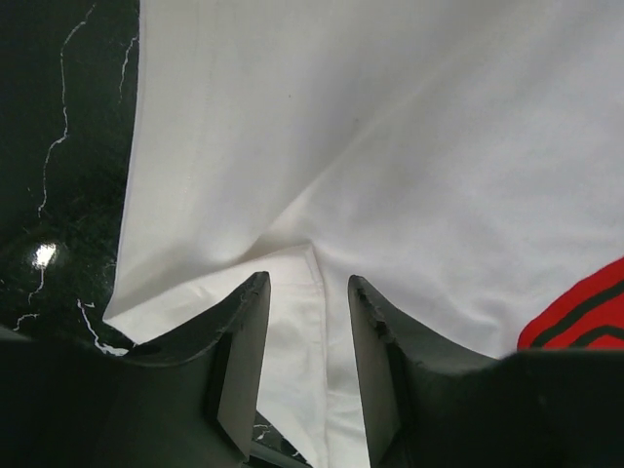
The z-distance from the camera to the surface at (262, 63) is 0.139 m.
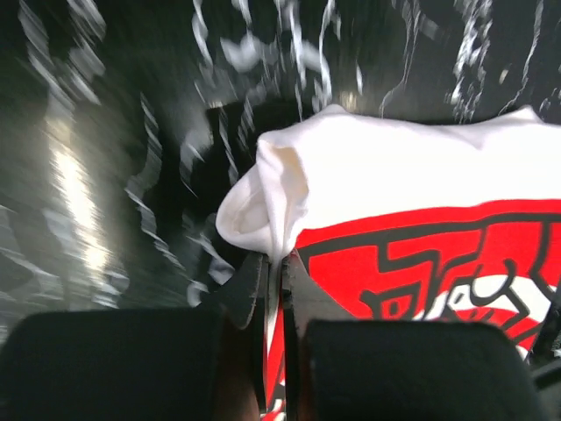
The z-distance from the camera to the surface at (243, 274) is 0.110 m.
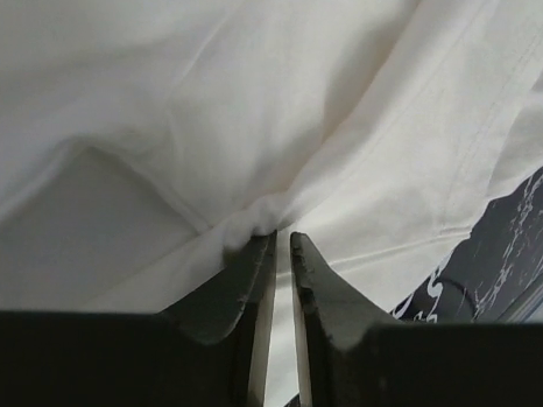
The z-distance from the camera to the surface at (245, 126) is 0.121 m.
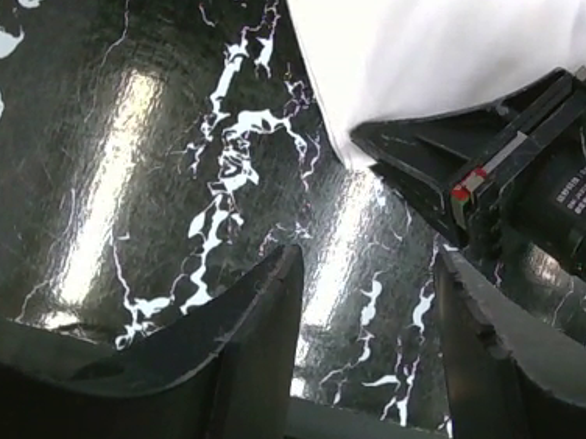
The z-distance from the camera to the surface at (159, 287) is 0.364 m.
